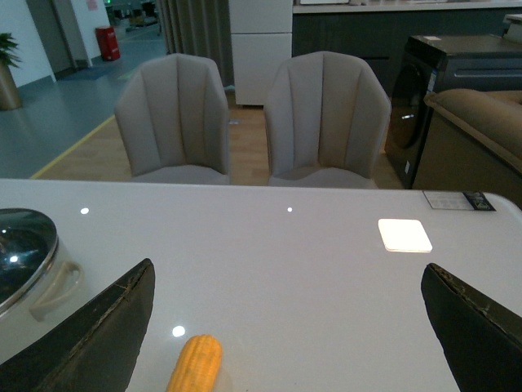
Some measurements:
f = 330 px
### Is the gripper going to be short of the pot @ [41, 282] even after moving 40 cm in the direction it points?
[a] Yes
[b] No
[b]

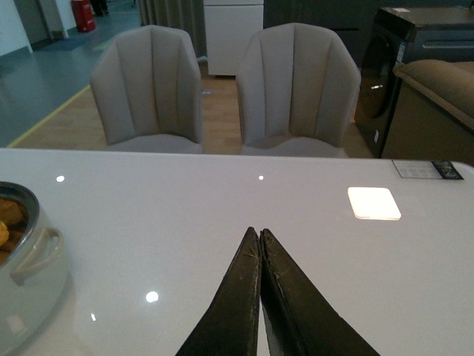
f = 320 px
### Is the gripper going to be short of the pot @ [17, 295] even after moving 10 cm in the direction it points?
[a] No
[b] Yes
[b]

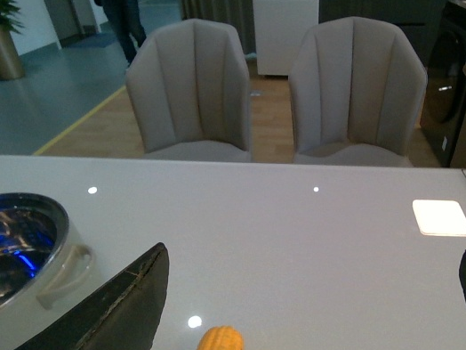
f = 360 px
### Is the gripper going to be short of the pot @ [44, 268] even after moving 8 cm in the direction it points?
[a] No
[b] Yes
[b]

